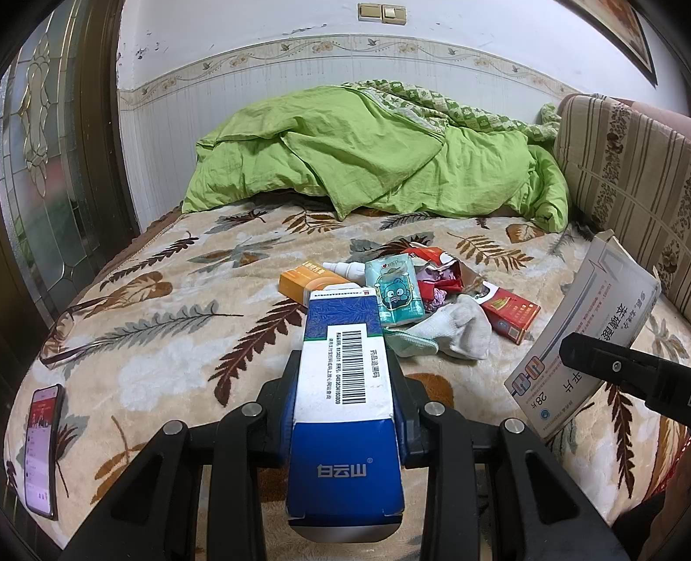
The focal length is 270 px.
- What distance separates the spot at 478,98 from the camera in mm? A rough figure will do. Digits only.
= 746
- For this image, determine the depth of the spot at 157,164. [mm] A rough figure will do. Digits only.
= 803
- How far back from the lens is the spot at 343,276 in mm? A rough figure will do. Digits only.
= 331
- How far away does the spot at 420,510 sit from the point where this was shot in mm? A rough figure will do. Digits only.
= 113
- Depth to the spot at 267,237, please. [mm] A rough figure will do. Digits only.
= 471
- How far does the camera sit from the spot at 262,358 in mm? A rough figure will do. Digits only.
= 232
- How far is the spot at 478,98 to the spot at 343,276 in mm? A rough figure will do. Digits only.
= 940
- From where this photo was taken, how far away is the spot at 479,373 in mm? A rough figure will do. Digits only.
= 212
